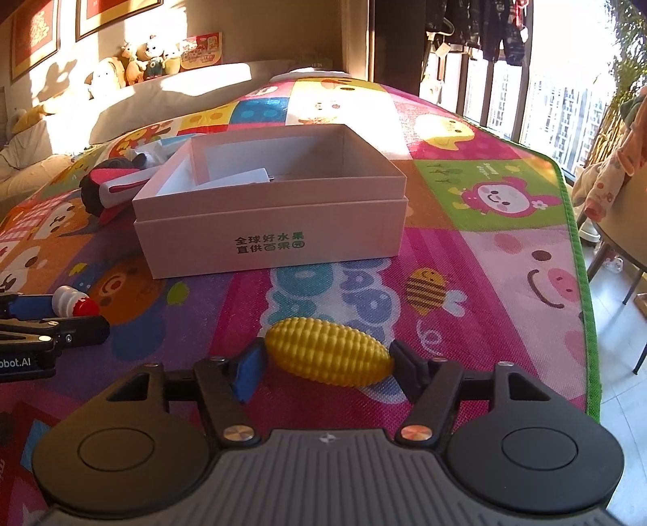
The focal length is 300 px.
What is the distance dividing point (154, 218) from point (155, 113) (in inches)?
59.23

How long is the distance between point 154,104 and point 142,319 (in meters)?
1.560

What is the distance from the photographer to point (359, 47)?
36.60 inches

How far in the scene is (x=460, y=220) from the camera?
0.960 ft

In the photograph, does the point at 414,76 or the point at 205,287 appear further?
the point at 414,76

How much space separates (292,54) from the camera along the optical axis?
1.277 meters

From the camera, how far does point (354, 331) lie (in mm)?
128

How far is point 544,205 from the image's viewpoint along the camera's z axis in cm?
29.9

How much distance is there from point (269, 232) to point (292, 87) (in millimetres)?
504

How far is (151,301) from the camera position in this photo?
19.3 centimetres

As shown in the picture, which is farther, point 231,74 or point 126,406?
point 231,74

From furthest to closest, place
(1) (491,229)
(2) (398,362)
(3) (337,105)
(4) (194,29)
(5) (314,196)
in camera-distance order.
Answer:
(4) (194,29)
(3) (337,105)
(1) (491,229)
(5) (314,196)
(2) (398,362)

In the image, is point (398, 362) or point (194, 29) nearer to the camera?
point (398, 362)

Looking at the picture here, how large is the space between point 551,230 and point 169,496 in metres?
0.363

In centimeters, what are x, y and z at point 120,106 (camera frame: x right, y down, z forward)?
(-113.6, -90.7, 117.3)

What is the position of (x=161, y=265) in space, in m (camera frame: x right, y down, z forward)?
(-0.126, -0.005, 0.203)

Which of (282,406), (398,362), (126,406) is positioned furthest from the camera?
(282,406)

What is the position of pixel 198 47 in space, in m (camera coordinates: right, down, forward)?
(-0.710, -1.232, 1.204)

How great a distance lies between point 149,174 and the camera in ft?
0.991

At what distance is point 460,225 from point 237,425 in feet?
0.939

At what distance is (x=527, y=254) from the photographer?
9.48 inches

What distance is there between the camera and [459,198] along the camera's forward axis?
0.332 m

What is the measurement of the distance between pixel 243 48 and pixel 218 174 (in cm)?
142.7
